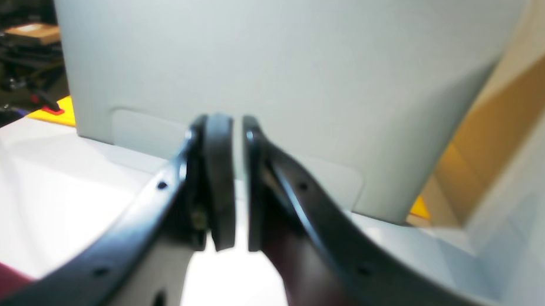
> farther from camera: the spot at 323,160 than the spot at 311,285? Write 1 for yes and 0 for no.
1
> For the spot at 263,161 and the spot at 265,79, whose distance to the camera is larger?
the spot at 265,79
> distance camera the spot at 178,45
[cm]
around 56.3 centimetres
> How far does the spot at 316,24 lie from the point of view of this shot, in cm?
around 50.7 centimetres
